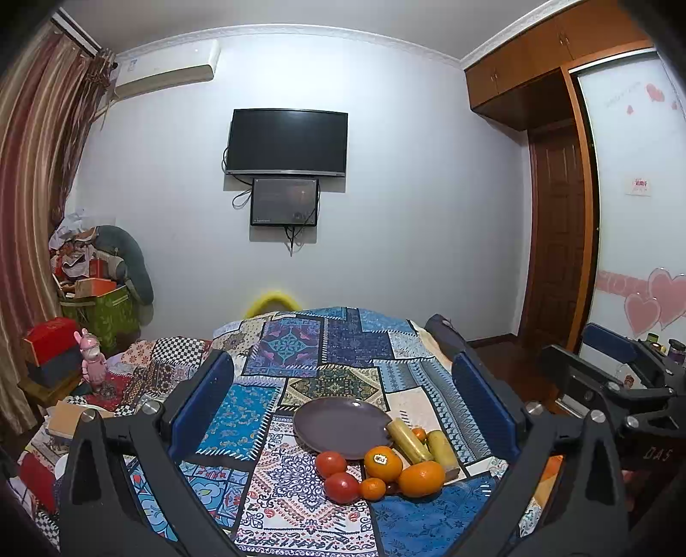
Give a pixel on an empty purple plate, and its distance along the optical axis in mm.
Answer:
(338,424), 457 mm

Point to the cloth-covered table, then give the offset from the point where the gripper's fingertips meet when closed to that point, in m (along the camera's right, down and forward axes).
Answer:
(309,342), offset (-0.103, 0.164, 0.636)

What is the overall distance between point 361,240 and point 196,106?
148.8cm

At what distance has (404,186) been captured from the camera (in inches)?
66.81

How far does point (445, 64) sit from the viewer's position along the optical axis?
5.240ft

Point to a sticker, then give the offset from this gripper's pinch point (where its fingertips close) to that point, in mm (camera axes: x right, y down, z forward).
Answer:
(383, 462), offset (56, 228, 172)

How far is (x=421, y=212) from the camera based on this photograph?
1755 mm

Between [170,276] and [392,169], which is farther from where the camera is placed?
[392,169]

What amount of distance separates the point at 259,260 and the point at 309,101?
111.0cm

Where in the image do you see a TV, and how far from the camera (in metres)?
[286, 142], 1.418 metres

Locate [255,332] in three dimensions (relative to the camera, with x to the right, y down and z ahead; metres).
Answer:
(-0.292, 0.184, 0.824)

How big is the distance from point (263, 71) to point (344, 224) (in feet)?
4.113

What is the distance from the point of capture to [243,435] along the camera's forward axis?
1.270 ft

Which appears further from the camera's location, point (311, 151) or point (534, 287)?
point (534, 287)

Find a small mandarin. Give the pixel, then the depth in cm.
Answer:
(371, 488), 27.2 cm

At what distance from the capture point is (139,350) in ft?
2.806

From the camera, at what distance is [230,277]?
154.5 centimetres

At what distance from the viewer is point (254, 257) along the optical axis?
156.3 centimetres

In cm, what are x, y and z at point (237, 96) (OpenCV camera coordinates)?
(-70.6, -120.0, 134.8)

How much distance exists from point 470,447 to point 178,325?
176.1 centimetres

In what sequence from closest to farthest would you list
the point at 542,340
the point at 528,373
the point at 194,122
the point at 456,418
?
the point at 456,418 < the point at 194,122 < the point at 528,373 < the point at 542,340

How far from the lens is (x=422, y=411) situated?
48.7 cm
